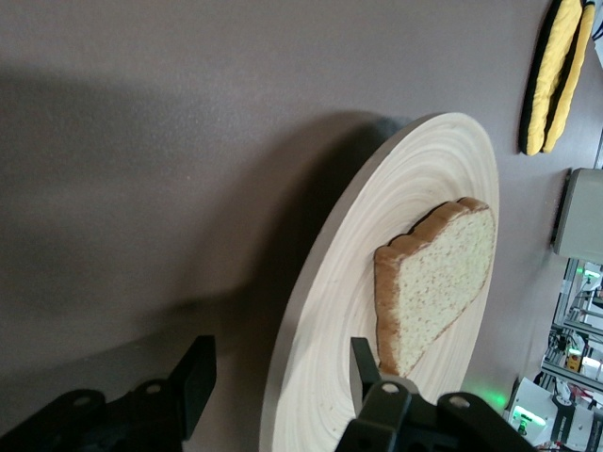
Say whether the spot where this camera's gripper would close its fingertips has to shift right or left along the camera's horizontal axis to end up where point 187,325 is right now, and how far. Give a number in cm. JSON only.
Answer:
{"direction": "left", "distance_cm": 4.1}

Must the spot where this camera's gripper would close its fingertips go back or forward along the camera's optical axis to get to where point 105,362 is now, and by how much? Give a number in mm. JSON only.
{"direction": "back", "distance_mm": 27}

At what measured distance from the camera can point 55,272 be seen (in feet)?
0.389

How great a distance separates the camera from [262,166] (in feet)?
0.576

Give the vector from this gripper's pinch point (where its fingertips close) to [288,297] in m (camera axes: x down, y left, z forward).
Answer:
(-0.024, -0.001, 0.047)

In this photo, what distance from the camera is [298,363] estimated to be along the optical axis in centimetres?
17.3

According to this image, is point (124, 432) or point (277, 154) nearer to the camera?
point (124, 432)

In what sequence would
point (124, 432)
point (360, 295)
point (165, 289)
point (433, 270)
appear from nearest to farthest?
point (124, 432)
point (165, 289)
point (360, 295)
point (433, 270)

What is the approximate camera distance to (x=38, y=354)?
0.119m

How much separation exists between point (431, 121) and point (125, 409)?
190mm

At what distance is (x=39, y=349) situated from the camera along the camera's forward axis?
0.119m

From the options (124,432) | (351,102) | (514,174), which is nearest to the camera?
(124,432)

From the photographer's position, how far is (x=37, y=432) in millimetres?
92

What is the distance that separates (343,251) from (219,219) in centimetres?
6.5

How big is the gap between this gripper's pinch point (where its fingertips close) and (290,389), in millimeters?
12

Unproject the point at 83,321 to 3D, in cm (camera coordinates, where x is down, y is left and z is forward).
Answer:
(3.2, 7.8, 12.8)

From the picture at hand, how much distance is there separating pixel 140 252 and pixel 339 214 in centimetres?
8.2

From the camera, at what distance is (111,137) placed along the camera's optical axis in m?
0.123

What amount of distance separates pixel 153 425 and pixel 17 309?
2.44 inches

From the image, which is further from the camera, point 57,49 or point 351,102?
point 351,102

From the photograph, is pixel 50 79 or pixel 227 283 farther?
pixel 227 283

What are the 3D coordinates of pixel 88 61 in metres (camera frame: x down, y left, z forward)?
(-0.053, 0.068, 0.114)

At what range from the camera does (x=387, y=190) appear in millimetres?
211

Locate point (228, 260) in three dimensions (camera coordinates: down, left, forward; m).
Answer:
(0.014, 0.036, 0.171)

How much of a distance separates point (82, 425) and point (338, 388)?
0.574ft

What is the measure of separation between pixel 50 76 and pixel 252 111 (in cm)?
7.8

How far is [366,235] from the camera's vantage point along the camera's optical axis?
8.65 inches
